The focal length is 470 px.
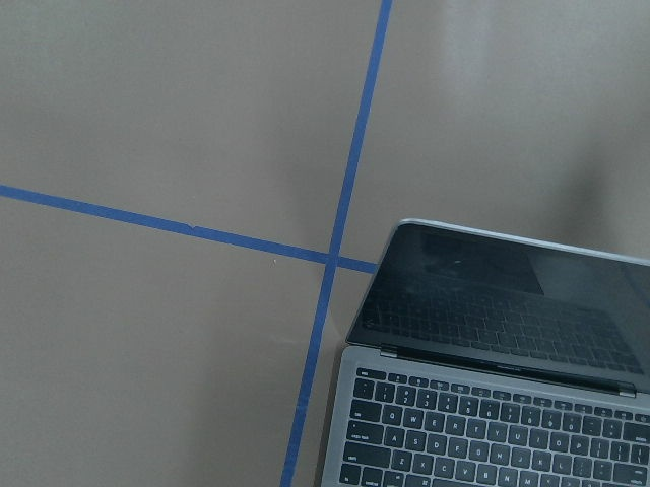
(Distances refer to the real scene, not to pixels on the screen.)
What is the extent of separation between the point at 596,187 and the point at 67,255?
502 mm

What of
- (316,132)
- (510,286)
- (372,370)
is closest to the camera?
(510,286)

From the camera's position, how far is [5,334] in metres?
0.424

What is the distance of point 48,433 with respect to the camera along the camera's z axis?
417 millimetres

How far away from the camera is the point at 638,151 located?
1.500 ft

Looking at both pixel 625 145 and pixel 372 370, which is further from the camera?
pixel 625 145

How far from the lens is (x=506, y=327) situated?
1.132 ft

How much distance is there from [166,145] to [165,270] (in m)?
0.118

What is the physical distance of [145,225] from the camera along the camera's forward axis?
17.18 inches

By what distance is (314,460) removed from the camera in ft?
1.384

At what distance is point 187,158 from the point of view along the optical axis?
0.443 meters

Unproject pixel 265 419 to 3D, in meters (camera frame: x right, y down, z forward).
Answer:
(-0.053, 0.157, 0.424)

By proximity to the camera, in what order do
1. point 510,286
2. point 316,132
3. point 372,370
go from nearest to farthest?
point 510,286, point 372,370, point 316,132

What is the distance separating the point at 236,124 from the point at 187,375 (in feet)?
0.779

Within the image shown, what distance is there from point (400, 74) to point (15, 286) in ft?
1.345

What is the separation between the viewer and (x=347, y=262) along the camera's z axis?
43.9 cm

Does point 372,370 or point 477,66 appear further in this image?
point 477,66

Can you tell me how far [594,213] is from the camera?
1.478 feet

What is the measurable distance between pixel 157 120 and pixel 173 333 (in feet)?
0.657

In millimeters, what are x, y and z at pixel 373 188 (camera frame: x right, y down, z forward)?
(46, -54, 446)

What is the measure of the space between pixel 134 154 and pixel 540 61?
1.321 ft

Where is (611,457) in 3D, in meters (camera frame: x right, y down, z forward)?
(0.257, 0.190, 0.419)
